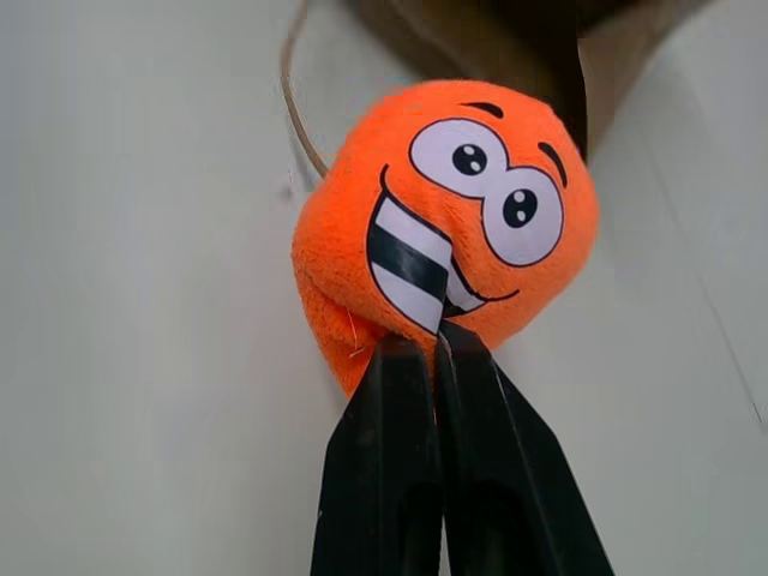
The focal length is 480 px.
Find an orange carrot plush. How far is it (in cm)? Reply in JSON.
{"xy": [451, 210], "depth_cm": 9.8}
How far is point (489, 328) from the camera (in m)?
0.113
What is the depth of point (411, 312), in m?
0.094
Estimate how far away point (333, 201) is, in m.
0.101
